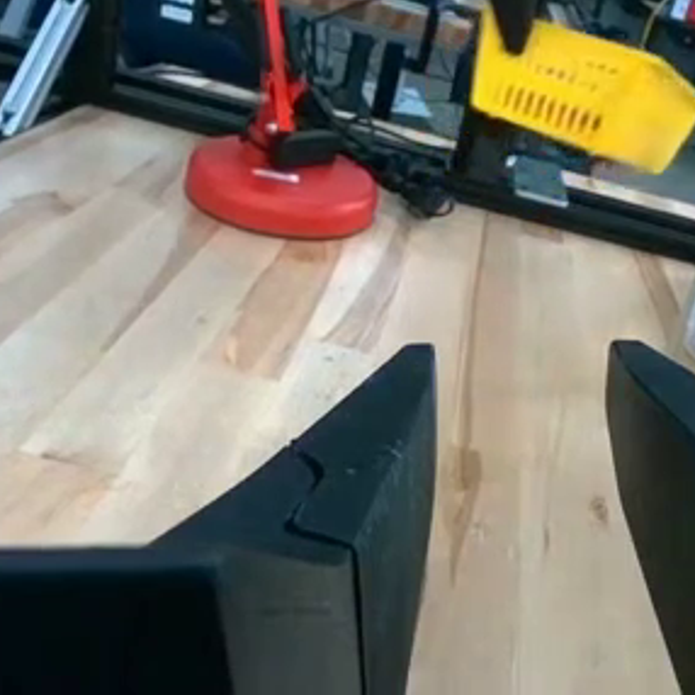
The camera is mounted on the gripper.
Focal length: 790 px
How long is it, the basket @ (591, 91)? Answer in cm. 13.0 centimetres
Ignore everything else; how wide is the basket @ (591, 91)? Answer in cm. 5.9 centimetres
